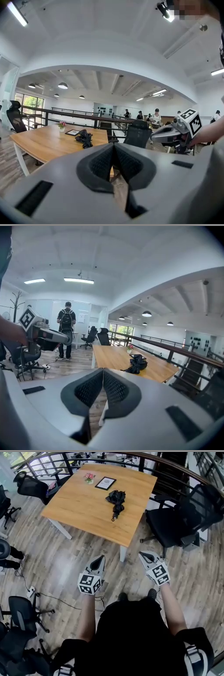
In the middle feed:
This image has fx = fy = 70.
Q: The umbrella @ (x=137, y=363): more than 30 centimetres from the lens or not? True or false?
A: True.
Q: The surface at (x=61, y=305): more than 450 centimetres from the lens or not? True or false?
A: False.
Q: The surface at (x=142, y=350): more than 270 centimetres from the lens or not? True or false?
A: False.
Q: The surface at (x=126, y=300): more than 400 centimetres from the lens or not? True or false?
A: False.
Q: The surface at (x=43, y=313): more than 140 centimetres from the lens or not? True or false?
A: True.
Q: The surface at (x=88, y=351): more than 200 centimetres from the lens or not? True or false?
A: True.
